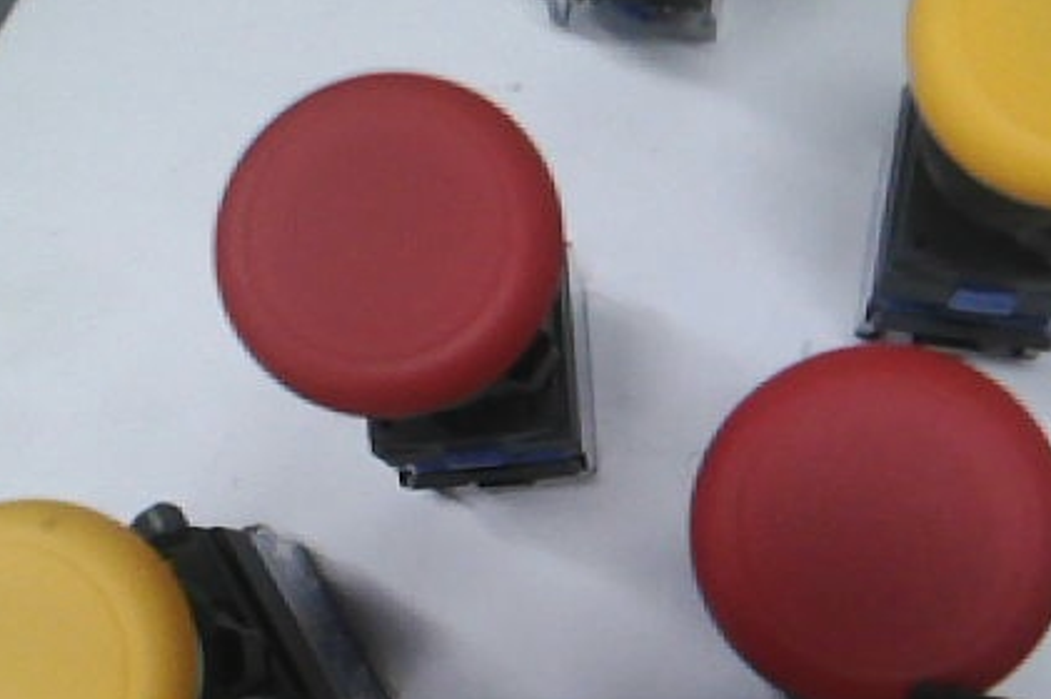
If the wrist turned the camera away from the yellow button @ (26, 652), would it be turning left or right?
[A] right
[B] left
-> [A]
Going to the red button @ (393, 253) after the yellow button @ (26, 652), would the gripper head left or right?
[A] right
[B] left
-> [A]
